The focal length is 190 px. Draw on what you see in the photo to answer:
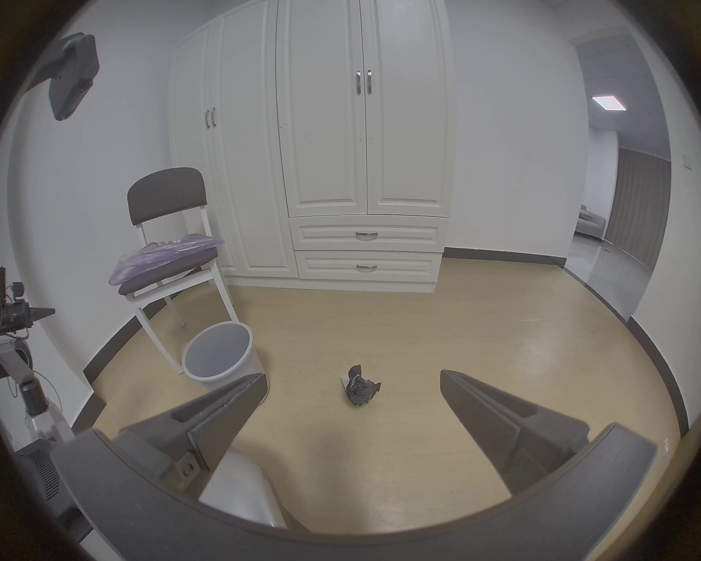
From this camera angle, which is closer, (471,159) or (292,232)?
(292,232)

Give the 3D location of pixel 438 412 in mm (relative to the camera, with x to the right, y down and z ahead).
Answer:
(278, 416, 491)

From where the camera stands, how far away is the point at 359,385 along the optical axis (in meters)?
0.46

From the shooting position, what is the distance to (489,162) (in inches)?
41.43

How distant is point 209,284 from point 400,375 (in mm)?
1451

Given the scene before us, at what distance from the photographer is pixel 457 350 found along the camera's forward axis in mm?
698

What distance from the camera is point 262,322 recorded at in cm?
89.7

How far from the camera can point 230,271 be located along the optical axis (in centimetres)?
114.9

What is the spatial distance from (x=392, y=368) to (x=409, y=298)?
469mm

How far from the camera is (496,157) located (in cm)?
101.8

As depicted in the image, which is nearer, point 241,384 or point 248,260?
point 241,384

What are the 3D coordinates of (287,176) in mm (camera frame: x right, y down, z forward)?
(-300, -499, 812)

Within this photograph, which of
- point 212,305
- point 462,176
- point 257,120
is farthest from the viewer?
point 462,176

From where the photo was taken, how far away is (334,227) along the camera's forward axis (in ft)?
3.02

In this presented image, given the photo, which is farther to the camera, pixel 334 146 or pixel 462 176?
pixel 462 176

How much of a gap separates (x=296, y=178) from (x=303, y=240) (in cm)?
31.5

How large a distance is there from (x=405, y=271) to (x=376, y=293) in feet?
0.69

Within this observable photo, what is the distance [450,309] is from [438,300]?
0.308 feet

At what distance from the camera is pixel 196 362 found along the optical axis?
1.506 ft

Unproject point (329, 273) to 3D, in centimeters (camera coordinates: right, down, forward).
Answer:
(-11.7, -4.1, 106.8)

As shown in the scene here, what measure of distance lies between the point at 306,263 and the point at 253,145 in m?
0.68

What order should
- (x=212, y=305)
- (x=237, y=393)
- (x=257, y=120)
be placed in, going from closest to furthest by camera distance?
1. (x=237, y=393)
2. (x=257, y=120)
3. (x=212, y=305)

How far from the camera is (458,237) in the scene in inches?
55.02
